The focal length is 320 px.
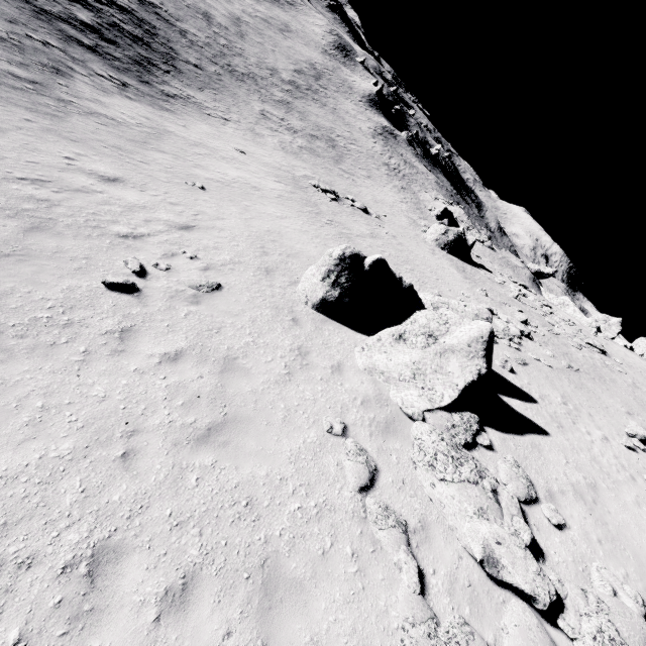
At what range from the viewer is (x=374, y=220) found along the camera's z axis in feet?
91.5

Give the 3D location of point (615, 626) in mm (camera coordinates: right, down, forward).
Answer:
(5205, 5403, 5754)

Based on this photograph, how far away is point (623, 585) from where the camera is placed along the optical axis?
6551 millimetres

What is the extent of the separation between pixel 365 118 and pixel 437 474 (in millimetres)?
84878

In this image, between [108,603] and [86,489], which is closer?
[108,603]

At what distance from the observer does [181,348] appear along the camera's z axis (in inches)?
288

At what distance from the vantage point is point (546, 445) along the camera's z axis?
978cm

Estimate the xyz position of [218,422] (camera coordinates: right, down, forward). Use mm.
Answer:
(-2033, 1935, 6285)

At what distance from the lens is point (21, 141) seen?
10492 millimetres

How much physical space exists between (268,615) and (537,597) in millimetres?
4677

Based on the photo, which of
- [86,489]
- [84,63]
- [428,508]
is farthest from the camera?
[84,63]

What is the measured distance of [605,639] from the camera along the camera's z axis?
5527mm

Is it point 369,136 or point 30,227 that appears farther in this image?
point 369,136

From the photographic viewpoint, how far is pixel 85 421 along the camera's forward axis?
17.4 ft

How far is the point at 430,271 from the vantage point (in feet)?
71.2

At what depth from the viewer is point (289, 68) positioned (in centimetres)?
6216

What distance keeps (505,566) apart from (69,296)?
10.2 metres

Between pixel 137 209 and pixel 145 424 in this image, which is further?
pixel 137 209

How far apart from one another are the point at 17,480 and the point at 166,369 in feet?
9.06

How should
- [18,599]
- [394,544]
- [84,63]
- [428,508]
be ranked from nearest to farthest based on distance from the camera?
[18,599] → [394,544] → [428,508] → [84,63]

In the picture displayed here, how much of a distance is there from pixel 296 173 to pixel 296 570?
2894cm

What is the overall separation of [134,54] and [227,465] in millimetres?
33071

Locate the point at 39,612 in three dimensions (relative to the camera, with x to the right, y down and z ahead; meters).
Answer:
(-3.17, 3.23, 3.61)
